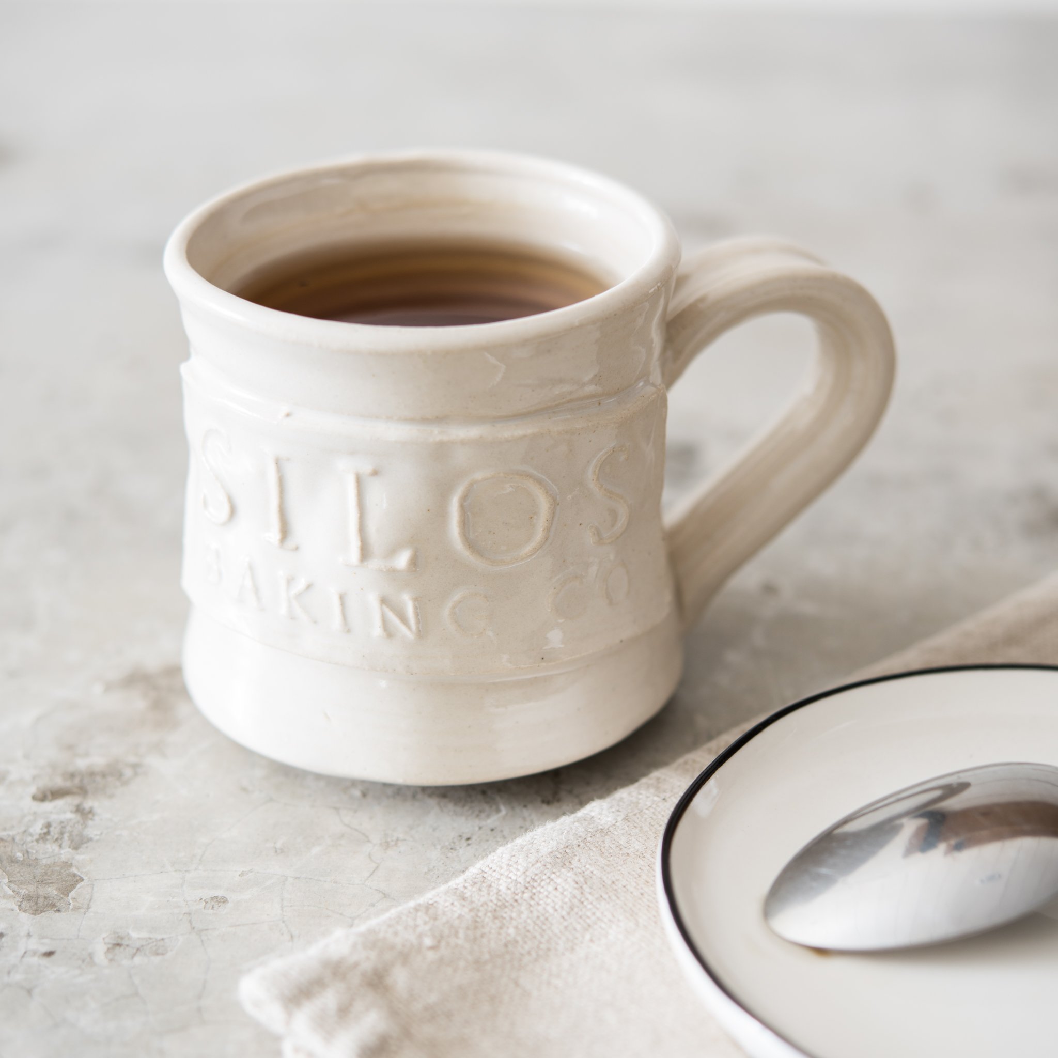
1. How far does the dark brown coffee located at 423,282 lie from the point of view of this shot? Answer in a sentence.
The camera is 371 mm from the dark brown coffee located at 423,282.
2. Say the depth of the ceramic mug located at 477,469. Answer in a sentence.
The camera is 307 mm from the ceramic mug located at 477,469.
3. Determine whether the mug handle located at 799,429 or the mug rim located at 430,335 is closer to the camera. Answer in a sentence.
The mug rim is closest.
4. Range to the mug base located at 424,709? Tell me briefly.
About 327 mm.
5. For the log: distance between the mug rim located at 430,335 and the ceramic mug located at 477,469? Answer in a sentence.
The distance is about 24 mm.
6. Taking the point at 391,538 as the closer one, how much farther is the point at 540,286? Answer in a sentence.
I'd say 54 mm.
